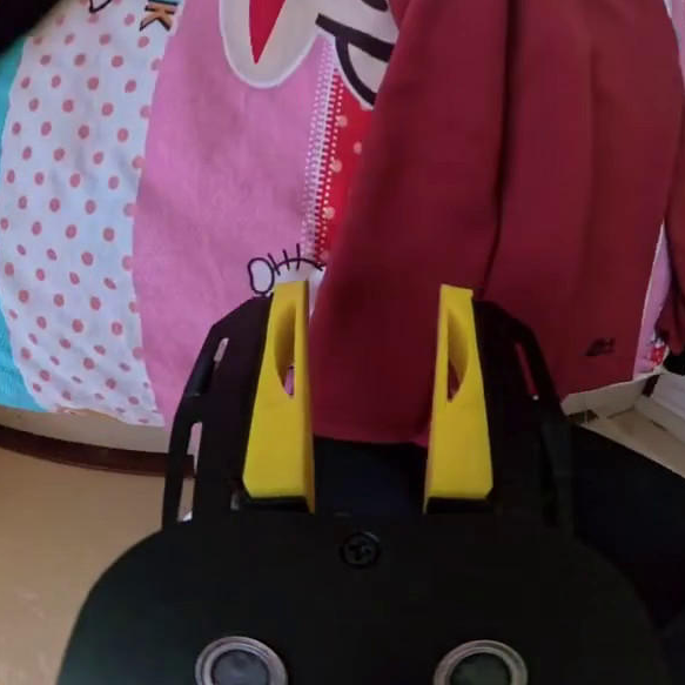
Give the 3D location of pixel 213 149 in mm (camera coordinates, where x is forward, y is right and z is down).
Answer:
(155, -75, -103)

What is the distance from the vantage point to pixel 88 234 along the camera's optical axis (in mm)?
152

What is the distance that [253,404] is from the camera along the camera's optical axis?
83 mm

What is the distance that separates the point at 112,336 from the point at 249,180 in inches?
4.99

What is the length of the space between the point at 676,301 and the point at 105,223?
2.427 feet

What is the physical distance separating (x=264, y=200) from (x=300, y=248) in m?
0.04

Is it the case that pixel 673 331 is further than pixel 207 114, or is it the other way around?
pixel 673 331

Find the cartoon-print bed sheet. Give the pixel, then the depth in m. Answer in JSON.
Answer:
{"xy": [195, 106], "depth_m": 0.143}

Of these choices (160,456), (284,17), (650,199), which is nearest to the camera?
(284,17)

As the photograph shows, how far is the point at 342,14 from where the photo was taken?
0.453ft

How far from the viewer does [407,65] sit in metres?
0.14

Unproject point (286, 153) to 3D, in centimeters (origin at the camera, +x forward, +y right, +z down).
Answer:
(16.7, -3.5, -10.6)

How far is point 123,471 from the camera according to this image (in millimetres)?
882

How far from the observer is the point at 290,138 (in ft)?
0.54

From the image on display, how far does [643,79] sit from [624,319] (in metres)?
0.29

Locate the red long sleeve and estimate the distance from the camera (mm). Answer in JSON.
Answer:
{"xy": [524, 106], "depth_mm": 163}

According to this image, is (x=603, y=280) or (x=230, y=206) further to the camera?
(x=603, y=280)

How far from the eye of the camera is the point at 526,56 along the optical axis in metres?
0.15

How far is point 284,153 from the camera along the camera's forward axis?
167mm
